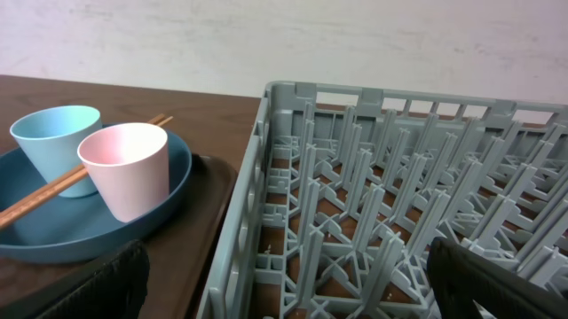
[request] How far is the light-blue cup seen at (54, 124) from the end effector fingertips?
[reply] 33.5cm
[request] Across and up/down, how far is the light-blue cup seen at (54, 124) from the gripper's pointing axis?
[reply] left 24.8cm / down 2.4cm
